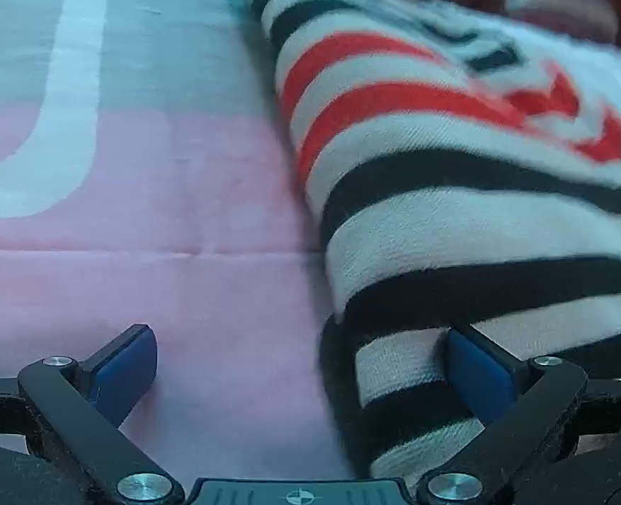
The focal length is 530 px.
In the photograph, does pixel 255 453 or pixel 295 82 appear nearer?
pixel 255 453

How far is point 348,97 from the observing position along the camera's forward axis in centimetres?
19.5

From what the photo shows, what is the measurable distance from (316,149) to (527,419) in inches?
5.40

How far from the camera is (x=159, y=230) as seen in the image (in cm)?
17.8

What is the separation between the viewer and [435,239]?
0.535 feet

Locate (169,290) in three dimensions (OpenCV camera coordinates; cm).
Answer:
(-4.5, 1.3, 16.6)

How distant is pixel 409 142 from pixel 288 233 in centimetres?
5.6

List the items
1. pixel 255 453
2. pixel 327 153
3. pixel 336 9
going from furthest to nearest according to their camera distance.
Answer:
pixel 336 9 > pixel 327 153 > pixel 255 453

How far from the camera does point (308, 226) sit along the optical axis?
0.203 metres

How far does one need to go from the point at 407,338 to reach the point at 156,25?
0.673ft

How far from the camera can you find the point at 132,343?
0.120 meters

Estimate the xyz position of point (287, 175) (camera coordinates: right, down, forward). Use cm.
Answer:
(-1.0, -3.2, 21.7)

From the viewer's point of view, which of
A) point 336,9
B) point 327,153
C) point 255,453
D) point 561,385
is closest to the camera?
point 561,385

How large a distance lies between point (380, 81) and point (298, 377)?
114 millimetres

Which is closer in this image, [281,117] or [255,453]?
[255,453]

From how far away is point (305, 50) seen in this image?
21.7 centimetres

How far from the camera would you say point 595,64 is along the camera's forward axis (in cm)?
48.9

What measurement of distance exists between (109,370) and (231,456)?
1.98 inches

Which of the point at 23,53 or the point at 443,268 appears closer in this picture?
the point at 443,268

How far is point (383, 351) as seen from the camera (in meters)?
0.153

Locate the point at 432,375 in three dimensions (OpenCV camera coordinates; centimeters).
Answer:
(3.5, 3.6, 14.8)

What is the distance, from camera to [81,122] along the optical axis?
0.634 ft
